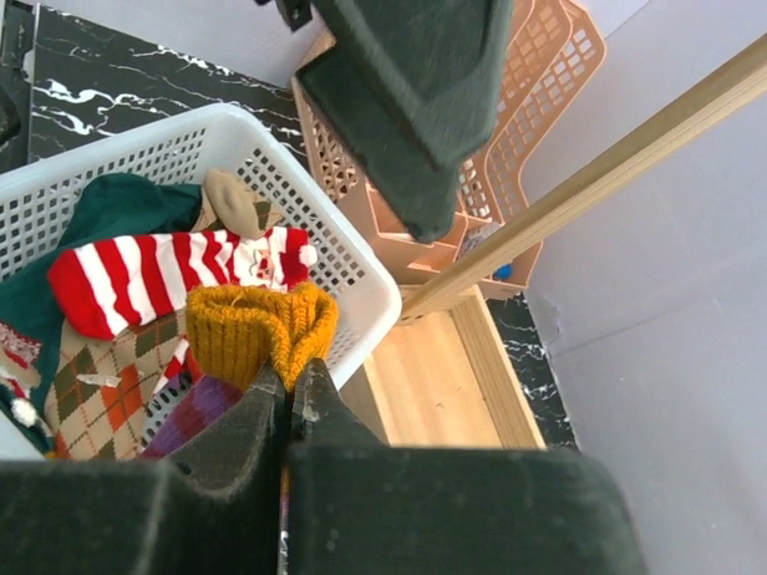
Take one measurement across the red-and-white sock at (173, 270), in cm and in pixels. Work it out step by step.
Physical span ~ 23.0 cm
Edge pixels: (58, 303), (307, 234)
Span in the image = sqrt((307 - 58)**2 + (303 - 234)**2) = 258 px
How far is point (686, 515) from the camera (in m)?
0.652
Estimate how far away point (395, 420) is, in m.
0.584
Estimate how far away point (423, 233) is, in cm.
17.3
